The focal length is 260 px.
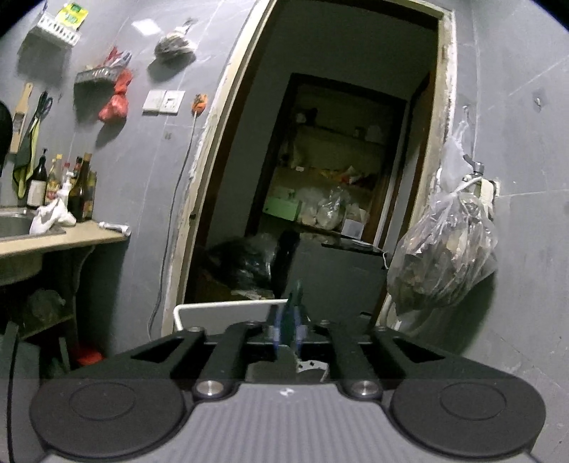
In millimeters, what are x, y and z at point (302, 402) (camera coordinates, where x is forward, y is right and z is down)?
(51, 3, 35)

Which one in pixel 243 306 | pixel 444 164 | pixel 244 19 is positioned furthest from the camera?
pixel 244 19

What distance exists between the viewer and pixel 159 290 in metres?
0.87

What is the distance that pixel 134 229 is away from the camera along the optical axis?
85.8 centimetres

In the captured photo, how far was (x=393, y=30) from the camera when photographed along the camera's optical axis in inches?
48.18

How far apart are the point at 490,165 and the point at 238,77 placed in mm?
858

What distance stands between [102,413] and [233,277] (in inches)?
67.34

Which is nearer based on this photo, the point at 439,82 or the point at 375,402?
the point at 375,402

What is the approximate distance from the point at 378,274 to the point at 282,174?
3.971ft

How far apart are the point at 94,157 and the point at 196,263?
0.66 metres

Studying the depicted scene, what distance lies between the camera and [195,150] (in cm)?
80.5

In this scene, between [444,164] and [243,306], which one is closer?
[243,306]

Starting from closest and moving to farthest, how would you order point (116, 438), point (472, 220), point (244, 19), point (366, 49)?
point (116, 438) → point (472, 220) → point (244, 19) → point (366, 49)

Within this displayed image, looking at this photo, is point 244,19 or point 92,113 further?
point 92,113

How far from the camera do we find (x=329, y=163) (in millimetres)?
1990

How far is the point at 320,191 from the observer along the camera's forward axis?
6.607 feet

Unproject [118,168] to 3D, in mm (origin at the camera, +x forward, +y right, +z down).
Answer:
(848, -658, -301)

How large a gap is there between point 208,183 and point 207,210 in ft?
0.33

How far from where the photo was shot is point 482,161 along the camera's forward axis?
595 mm

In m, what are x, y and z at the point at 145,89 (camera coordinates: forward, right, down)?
(0.799, -0.558, -0.617)

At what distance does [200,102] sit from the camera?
77.2 centimetres

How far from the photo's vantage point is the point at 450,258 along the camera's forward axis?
43.7cm

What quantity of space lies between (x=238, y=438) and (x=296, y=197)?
80.54 inches
